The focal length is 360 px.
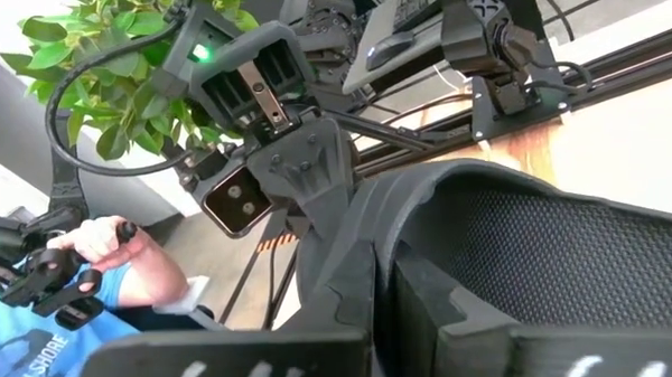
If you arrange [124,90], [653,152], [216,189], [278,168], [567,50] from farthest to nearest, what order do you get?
[567,50] > [653,152] > [124,90] > [216,189] > [278,168]

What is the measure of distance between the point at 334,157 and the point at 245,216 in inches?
3.30

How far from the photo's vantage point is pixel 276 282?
0.593 m

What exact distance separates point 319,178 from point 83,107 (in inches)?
10.07

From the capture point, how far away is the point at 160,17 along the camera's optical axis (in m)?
0.274

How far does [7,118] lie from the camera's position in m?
2.020

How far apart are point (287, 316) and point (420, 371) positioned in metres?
0.480

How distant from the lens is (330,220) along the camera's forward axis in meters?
0.215

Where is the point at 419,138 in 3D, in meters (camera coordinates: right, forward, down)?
(0.133, 0.569, -0.080)

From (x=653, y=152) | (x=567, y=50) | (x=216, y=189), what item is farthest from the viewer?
(x=567, y=50)

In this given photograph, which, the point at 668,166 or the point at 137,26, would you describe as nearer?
the point at 137,26

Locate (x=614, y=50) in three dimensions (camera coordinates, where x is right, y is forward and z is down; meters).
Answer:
(0.384, 0.483, -0.190)

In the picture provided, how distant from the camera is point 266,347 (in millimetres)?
34

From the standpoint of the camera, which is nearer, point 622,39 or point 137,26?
point 137,26

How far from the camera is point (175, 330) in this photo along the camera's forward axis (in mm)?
912

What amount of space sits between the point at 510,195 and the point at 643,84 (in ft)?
1.412

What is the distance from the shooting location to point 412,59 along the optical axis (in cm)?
80.0

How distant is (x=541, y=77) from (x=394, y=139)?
0.218m

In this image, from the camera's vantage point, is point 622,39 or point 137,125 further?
point 622,39

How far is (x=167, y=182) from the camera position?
133.25 inches

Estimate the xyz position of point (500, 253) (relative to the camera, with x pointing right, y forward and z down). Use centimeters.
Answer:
(6.4, 13.8, 2.5)

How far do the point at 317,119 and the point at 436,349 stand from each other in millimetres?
183

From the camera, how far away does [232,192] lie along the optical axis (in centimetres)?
25.4
